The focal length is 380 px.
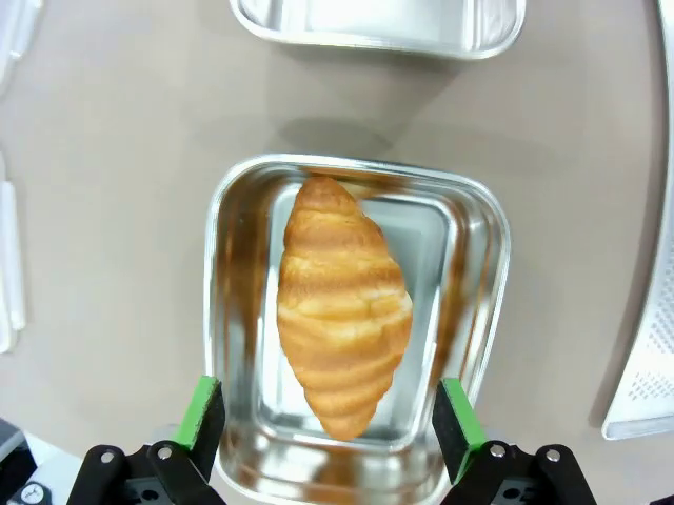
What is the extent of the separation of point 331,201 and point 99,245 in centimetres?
16.7

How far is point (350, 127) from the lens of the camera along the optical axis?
192mm

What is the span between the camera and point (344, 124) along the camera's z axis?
0.19 m

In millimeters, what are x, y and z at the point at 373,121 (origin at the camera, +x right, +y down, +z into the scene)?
(19, -72, 190)

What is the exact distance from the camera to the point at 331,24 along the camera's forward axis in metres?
0.17

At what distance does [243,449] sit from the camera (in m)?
0.20

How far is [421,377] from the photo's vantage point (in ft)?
0.70

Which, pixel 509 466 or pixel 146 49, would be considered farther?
pixel 146 49

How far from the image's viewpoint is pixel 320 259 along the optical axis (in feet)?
0.57

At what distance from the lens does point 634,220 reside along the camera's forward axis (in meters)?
0.19

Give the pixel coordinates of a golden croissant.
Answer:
(343, 306)

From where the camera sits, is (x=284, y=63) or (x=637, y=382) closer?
(x=284, y=63)

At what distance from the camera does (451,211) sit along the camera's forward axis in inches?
7.47

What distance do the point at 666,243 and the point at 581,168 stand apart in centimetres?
8.8

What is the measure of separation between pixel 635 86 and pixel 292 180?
219mm

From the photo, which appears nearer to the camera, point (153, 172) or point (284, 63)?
point (284, 63)

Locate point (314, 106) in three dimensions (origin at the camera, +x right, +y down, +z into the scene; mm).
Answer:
(-12, -81, 191)

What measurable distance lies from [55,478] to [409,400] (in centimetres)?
53.8

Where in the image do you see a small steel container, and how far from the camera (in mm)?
(226, 264), 173 mm
